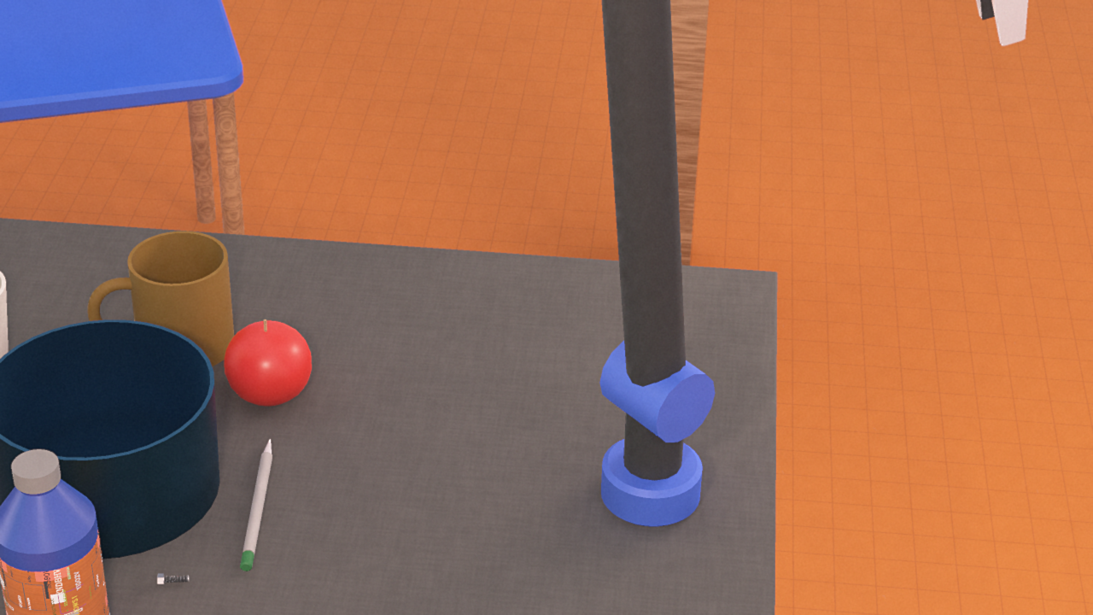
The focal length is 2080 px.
Estimate the camera's range to the bottle near <49, 543>. (in m)
1.36m
How far is the pen near <256, 509> from me, looking through this camera in m?
1.55m
i need the depth for the bolt near <170, 579>
(in m)
1.49m
What's the distance from my viewpoint to the mug near <178, 302> in m?
1.66m
How far does the point at <496, 83> lie from the point of view of this shot in m?
3.59m
camera to the point at <643, 119> distance pls
(in m)
1.35m
